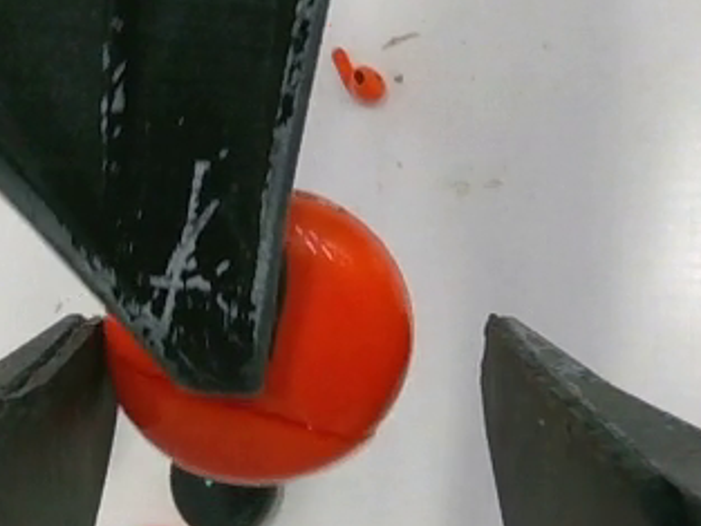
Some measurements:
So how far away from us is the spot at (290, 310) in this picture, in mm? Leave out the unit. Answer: 129
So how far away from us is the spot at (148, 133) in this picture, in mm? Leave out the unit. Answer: 108
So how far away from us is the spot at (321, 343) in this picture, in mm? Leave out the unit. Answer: 131
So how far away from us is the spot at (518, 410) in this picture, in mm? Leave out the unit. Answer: 127
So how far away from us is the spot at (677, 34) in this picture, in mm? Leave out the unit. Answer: 312
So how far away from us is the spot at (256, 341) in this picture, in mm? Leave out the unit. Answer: 124
